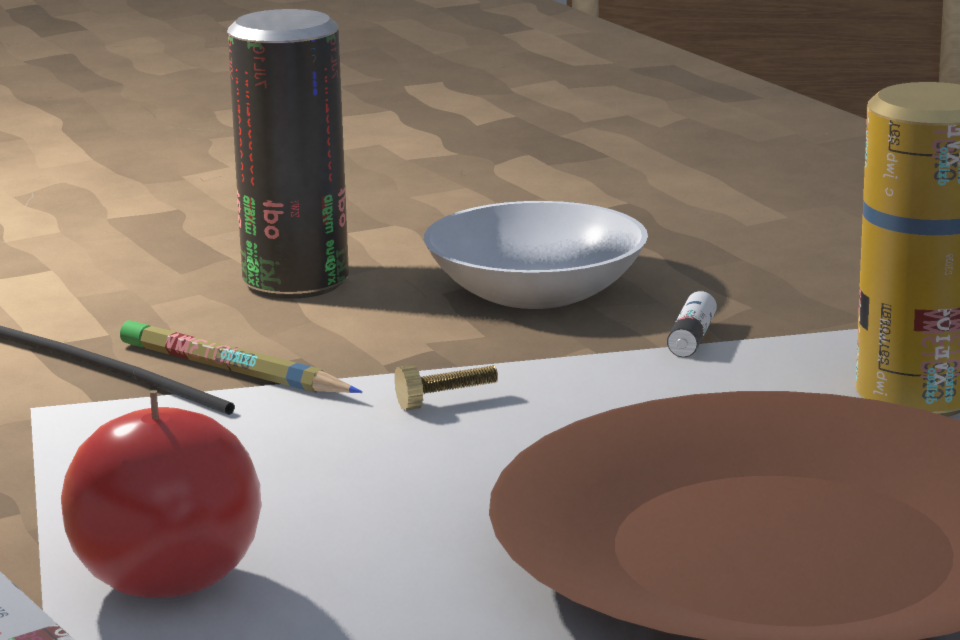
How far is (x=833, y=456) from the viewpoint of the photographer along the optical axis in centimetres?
89.5

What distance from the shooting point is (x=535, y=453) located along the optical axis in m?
0.88

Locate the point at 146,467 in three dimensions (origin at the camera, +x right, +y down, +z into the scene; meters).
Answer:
(-0.115, 0.051, 0.779)

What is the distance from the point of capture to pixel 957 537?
0.83 m

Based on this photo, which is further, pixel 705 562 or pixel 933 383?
pixel 933 383

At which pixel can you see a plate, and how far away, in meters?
(746, 516), 0.856 meters

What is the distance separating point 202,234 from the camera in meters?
1.20

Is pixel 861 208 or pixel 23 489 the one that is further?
pixel 861 208

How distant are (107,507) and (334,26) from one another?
367 mm

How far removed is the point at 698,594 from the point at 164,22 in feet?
3.21

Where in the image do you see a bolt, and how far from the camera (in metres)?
[419,385], 0.960 metres

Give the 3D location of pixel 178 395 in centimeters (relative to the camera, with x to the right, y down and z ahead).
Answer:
(-13.2, 3.3, 98.7)

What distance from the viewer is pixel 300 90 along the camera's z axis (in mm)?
1067

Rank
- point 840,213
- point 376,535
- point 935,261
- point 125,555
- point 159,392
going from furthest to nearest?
point 840,213
point 159,392
point 935,261
point 376,535
point 125,555

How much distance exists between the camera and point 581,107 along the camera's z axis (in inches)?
56.13

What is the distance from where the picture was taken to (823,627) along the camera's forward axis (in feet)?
2.53

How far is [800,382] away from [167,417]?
0.32 m

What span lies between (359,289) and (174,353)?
0.399 ft

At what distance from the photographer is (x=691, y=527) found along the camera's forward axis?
0.85 metres
